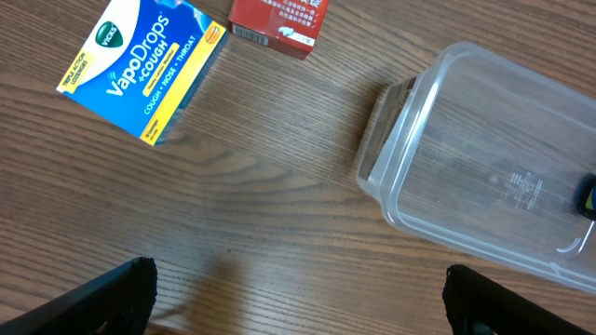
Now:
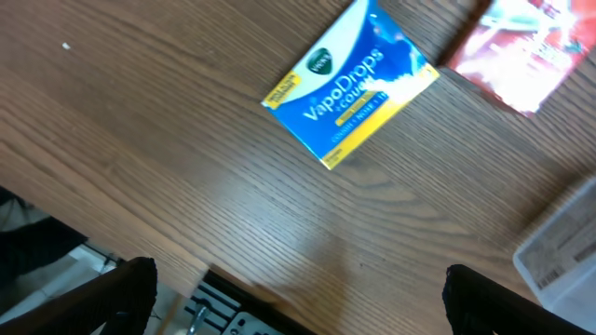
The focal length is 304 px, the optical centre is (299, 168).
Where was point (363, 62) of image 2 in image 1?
[153, 29]
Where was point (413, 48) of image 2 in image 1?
[195, 10]
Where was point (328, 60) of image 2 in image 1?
[115, 32]
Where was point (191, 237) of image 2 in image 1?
[15, 286]
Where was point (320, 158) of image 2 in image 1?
[139, 135]
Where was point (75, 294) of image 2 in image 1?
on the gripper
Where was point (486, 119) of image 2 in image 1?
[290, 70]
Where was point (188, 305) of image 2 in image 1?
out of view
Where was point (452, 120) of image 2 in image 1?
[262, 77]
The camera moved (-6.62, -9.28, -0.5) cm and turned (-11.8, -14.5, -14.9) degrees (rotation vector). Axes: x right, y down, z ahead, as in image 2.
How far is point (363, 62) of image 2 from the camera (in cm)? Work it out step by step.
Match in image 1: (153, 29)
Lens distortion: small
Corrected for the turn = (153, 29) rotated by (11.8, 14.5, 14.9) degrees = (276, -68)
Shift in y = -68 - 62 = -130 px
Pixels from centre = -68 - 168 = -236 px
Depth = (focal length * move down - pixels from centre * move ahead) / shift = (304 * (-9.28) - (-236) * (-0.5)) / (-130) = (-2821.12 - 118) / (-130) = -2939.12 / (-130) = 22.6 cm
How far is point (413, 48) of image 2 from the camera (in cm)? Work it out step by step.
Match in image 1: (195, 10)
Lens distortion: small
Corrected for the turn = (195, 10) rotated by (11.8, 14.5, 14.9) degrees = (323, -86)
Shift in y = -86 - 48 = -134 px
Pixels from centre = -86 - 168 = -254 px
Depth = (focal length * move down - pixels from centre * move ahead) / shift = (304 * (-9.28) - (-254) * (-0.5)) / (-134) = (-2821.12 - 127) / (-134) = -2948.12 / (-134) = 22.0 cm
